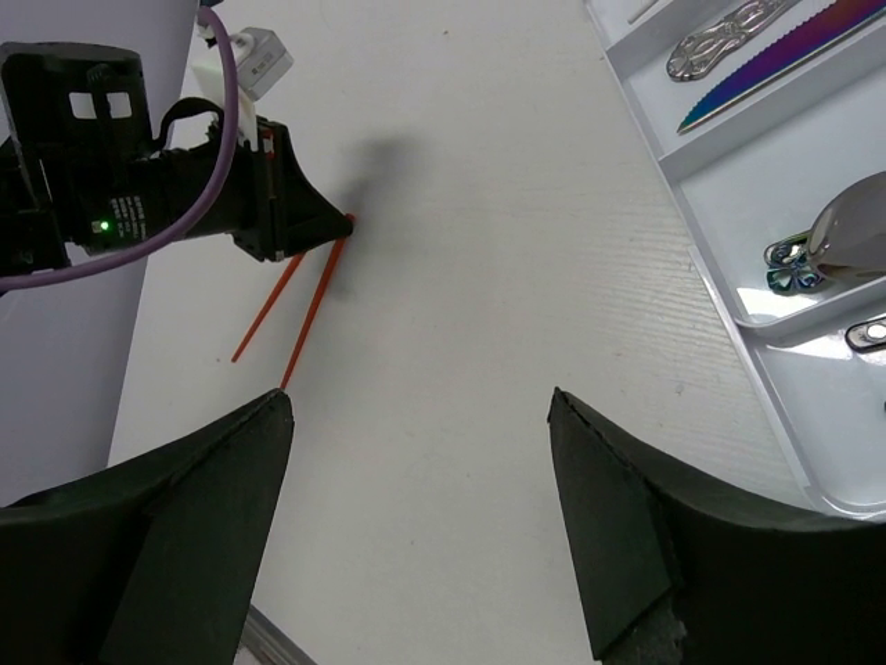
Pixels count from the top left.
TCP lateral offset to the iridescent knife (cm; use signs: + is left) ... -18.5
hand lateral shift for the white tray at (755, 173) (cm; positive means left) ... -16.6
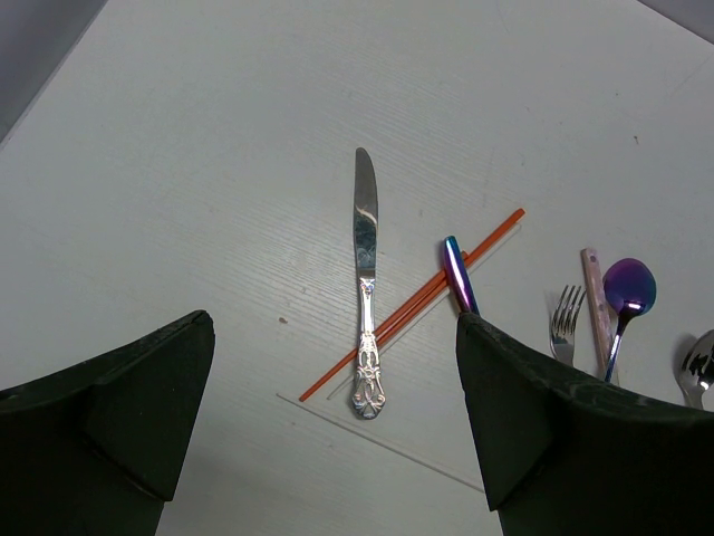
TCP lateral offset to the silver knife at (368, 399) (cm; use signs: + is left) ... -2.1
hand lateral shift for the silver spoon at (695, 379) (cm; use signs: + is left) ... -32.4
